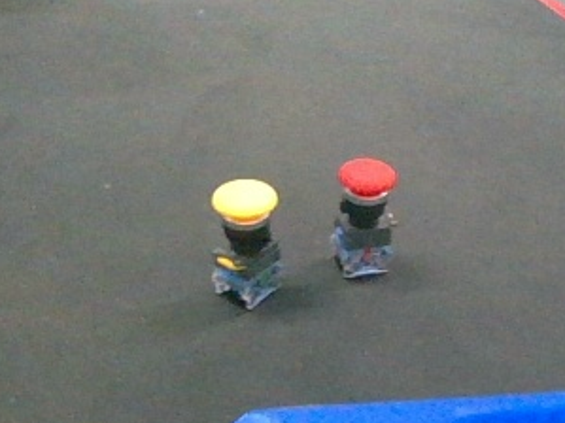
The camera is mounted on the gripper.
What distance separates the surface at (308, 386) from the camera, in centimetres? 45.1 centimetres
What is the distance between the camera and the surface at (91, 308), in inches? 20.4 inches
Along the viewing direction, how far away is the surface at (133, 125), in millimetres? 754 millimetres
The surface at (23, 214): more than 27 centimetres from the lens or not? yes
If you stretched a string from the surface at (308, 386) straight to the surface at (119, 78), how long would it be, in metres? 0.496 metres
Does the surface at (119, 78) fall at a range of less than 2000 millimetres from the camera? yes
